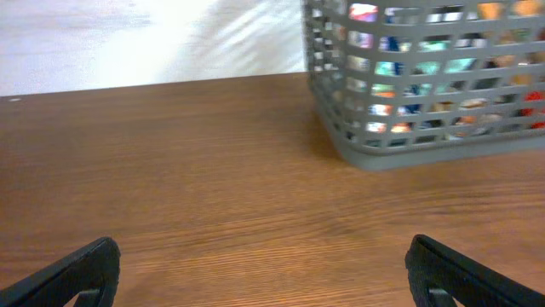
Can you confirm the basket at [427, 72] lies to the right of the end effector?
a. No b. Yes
b

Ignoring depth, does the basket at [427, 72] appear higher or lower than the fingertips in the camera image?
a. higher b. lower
a

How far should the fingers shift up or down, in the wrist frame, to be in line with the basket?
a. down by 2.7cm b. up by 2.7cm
b

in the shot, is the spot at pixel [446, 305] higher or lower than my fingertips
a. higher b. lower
b

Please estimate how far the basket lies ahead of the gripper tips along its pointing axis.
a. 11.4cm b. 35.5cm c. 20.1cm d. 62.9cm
c

